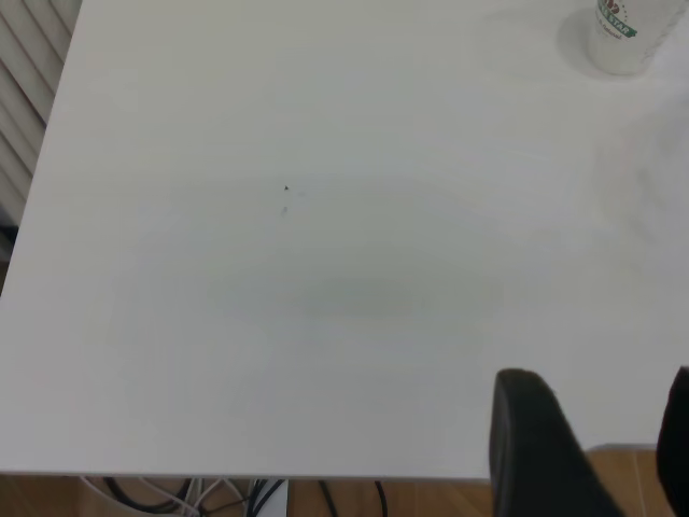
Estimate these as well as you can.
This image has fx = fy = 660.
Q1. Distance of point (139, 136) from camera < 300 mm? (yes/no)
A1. no

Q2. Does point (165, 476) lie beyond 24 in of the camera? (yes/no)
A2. no

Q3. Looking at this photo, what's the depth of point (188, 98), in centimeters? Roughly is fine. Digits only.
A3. 62

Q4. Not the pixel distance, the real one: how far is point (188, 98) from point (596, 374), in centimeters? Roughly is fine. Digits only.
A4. 43

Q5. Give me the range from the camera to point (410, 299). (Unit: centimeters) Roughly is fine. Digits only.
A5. 52

